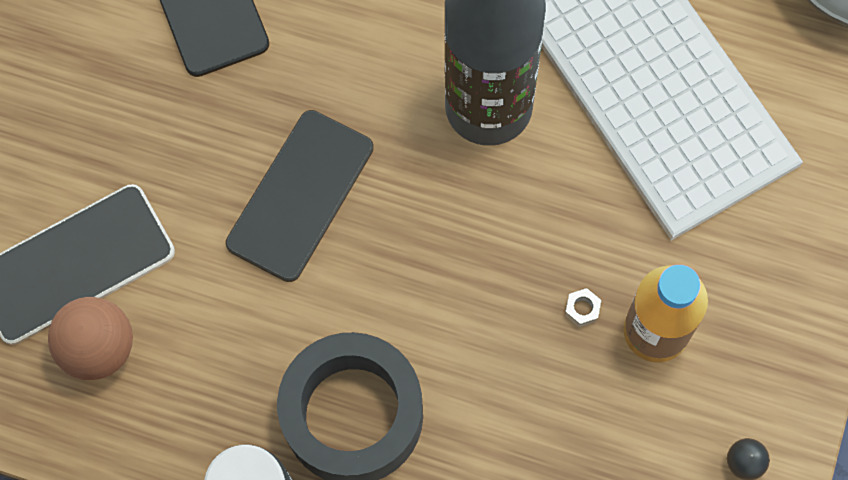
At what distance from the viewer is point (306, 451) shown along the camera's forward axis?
1.182 meters

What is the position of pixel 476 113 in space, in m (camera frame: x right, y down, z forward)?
(0.043, -0.103, 1.248)

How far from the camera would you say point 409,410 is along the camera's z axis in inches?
46.90

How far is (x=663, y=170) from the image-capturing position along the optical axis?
1283 millimetres

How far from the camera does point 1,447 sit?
1.236 metres

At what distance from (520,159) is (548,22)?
0.125 metres

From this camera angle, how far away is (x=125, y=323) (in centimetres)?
121.9

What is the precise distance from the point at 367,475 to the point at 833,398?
382 mm

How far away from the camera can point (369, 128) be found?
1317 mm

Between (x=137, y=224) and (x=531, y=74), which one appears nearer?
(x=531, y=74)

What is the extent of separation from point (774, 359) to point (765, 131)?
0.194 metres

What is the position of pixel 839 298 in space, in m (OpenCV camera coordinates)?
(0.343, 0.048, 1.264)

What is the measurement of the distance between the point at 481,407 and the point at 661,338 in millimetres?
161

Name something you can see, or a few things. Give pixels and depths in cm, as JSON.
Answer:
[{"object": "nut", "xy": [590, 300], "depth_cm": 125.7}]

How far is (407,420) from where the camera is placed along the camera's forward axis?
1.189 meters

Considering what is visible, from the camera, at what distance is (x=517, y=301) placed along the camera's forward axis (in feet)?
4.157

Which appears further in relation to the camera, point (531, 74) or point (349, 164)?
point (349, 164)
